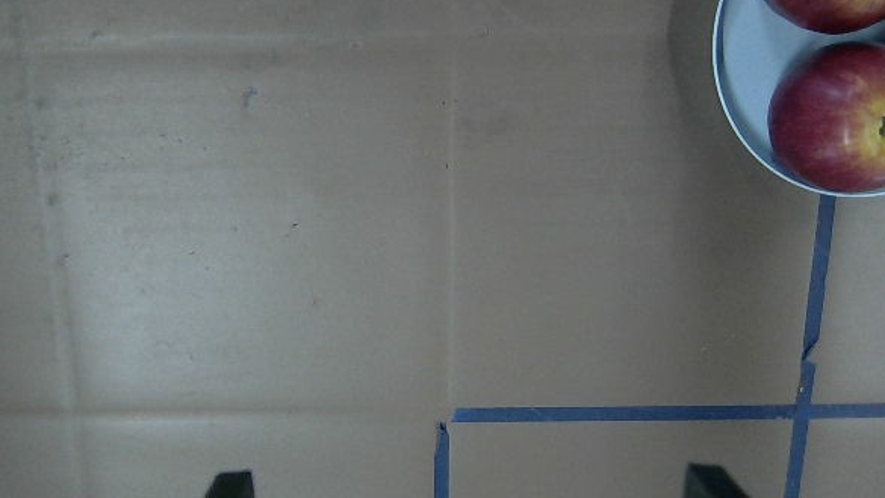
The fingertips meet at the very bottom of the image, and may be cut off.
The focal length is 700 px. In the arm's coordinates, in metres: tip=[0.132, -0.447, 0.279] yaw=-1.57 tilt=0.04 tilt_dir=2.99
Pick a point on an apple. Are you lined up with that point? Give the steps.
Apple: at (831, 103)
Where the gripper would land: (435, 258)
Error right in the picture ≈ 0.201 m
Error up in the picture ≈ 0.089 m
Picture right, in the arm's axes = (cos(yaw), sin(yaw)) = (cos(-1.57), sin(-1.57)) = (0.001, -1.000)
Picture up, in the arm's axes = (-sin(yaw), cos(yaw)) = (1.000, 0.001)
Move = error right × picture right + error up × picture up = 0.201 × (0.001, -1.000) + 0.089 × (1.000, 0.001) = (0.089, -0.201) m
Goal = tip + move = (0.132, -0.447) + (0.089, -0.201) = (0.221, -0.648) m
Length of the move = √(0.089² + (-0.201)²) = 0.220 m
Lined up (within 0.02 m)? 0.220 ≥ 0.02, so no
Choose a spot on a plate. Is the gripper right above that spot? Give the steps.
Plate: at (758, 43)
Where the gripper would land: (435, 258)
Error right in the picture ≈ 0.187 m
Error up in the picture ≈ 0.125 m
Picture right, in the arm's axes = (cos(yaw), sin(yaw)) = (cos(-1.57), sin(-1.57)) = (0.001, -1.000)
Picture up, in the arm's axes = (-sin(yaw), cos(yaw)) = (1.000, 0.001)
Move = error right × picture right + error up × picture up = 0.187 × (0.001, -1.000) + 0.125 × (1.000, 0.001) = (0.125, -0.187) m
Goal = tip + move = (0.132, -0.447) + (0.125, -0.187) = (0.257, -0.634) m
Length of the move = √(0.125² + (-0.187)²) = 0.225 m
Lined up (within 0.02 m)? 0.225 ≥ 0.02, so no
